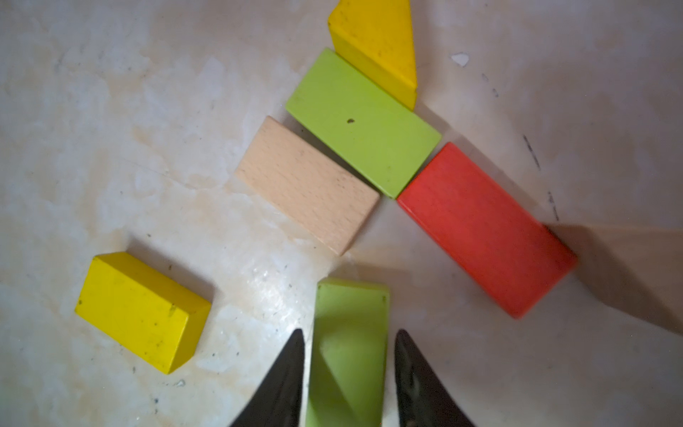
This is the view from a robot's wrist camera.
To point right at the red block at (484, 226), I need to shift 0.052 metres right and 0.043 metres up.
Measured from the fingertips in the gripper frame, the tan block at (307, 185) lies 0.016 metres left, 0.051 metres up and 0.033 metres forward.
I need to move sideways to line up with the yellow triangle, and the move is 0.011 metres right.
The gripper's vertical error to the lime green block at (362, 122), expressed in its own frame, is 0.074 metres up.
The fingertips would draw even with the yellow triangle after a forward move of 0.035 metres.
